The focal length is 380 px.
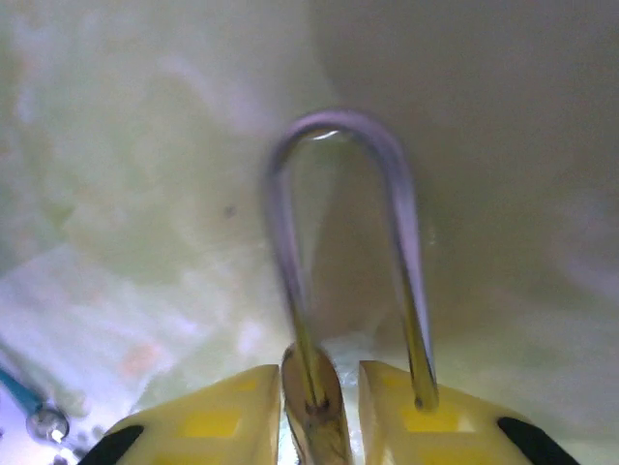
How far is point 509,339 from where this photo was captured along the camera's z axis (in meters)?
0.07

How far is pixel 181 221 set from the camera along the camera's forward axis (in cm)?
9.6

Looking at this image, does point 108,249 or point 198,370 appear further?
point 198,370

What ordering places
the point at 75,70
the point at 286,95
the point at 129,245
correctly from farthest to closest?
1. the point at 129,245
2. the point at 75,70
3. the point at 286,95

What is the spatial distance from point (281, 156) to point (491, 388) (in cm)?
6.4

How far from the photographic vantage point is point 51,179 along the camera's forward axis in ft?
0.38

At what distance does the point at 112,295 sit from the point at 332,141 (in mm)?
123

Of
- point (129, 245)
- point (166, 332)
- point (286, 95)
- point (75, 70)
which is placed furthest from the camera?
point (166, 332)

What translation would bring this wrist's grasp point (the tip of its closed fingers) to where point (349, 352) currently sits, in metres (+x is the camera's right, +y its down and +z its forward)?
(0.008, -0.006, 0.003)

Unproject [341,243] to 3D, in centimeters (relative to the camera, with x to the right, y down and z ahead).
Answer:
(0.6, 0.2, 7.7)

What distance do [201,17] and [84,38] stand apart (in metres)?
0.03

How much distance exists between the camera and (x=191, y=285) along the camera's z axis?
0.11 metres

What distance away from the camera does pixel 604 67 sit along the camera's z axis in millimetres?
41

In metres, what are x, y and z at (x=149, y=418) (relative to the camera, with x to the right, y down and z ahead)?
(-0.029, 0.033, 0.066)

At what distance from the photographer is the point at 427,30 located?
4.7cm

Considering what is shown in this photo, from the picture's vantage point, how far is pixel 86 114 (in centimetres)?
9.0

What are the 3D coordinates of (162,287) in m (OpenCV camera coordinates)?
(-0.048, 0.018, 0.122)

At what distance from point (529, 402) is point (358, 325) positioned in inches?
1.48

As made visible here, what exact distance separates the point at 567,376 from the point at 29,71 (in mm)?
133

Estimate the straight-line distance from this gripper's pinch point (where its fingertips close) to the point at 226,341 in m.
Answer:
0.04

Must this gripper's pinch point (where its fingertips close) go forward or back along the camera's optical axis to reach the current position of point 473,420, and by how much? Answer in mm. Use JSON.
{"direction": "back", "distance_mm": 30}

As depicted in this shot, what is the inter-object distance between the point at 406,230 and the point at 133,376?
0.19 m

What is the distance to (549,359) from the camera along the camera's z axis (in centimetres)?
6.7

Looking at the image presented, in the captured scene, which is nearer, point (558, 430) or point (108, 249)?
point (558, 430)

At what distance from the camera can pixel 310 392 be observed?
0.09 metres

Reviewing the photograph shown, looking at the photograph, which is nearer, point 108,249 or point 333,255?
point 333,255

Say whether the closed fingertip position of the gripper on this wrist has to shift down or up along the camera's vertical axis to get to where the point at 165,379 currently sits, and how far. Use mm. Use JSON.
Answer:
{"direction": "down", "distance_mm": 32}
